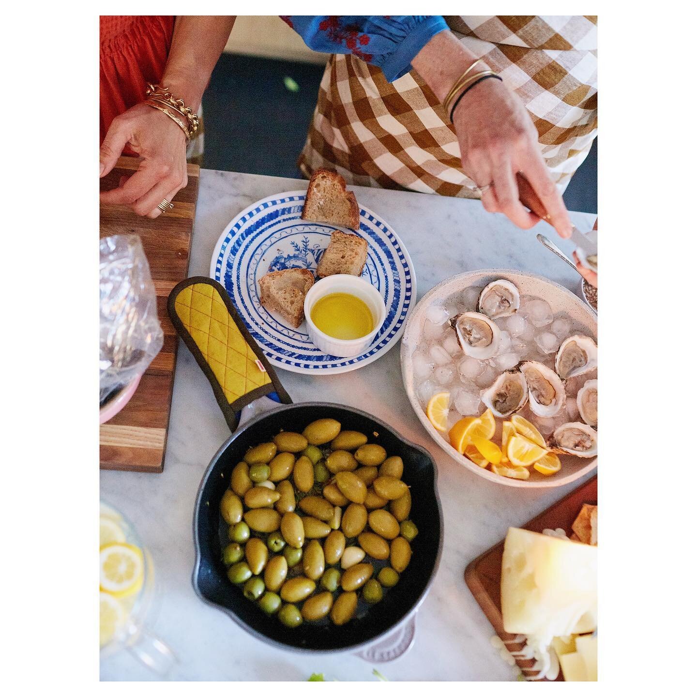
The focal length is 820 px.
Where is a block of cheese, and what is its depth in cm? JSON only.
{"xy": [547, 586], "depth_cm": 82.1}
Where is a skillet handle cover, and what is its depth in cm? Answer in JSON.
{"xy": [221, 345], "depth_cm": 88.1}
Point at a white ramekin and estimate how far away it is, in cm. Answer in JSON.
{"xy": [352, 290], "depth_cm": 93.6}
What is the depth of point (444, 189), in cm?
108.9
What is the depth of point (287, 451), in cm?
84.9
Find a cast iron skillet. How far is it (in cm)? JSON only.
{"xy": [322, 632], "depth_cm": 80.9}
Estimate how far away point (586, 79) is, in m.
0.94
